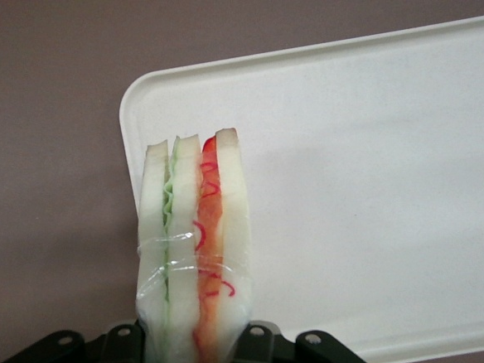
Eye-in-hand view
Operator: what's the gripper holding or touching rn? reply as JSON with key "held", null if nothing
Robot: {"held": "wrapped sandwich"}
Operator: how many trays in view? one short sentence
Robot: There is one tray in view.
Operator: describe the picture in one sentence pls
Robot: A gripper at the bottom edge holds a plastic-wrapped sandwich with white bread and green and red-orange layers over the corner of a white tray on a brownish surface.
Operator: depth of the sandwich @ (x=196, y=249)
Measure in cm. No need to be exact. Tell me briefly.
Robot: 12 cm.
